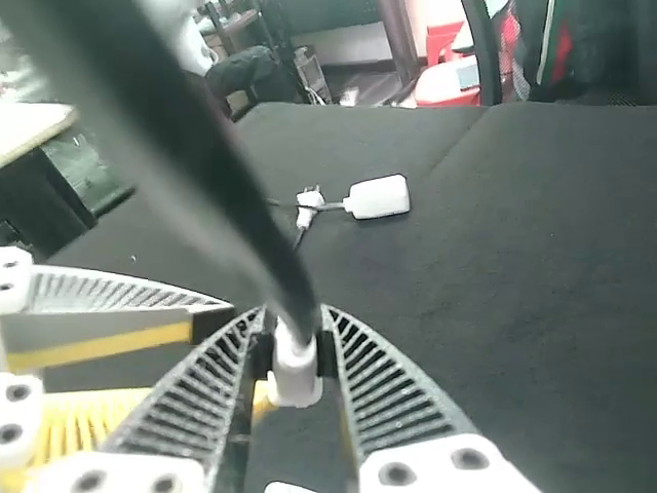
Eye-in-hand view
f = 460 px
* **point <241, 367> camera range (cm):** 10.0
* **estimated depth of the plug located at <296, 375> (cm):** 11.5
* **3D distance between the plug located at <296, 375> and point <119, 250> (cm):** 46.1
